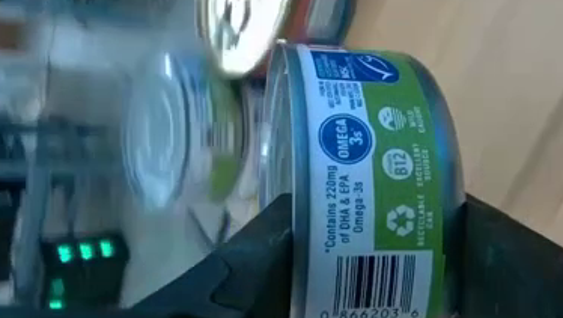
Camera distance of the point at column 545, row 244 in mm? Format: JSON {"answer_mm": 77}
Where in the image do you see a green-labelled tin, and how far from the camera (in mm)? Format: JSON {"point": [360, 204], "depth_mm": 87}
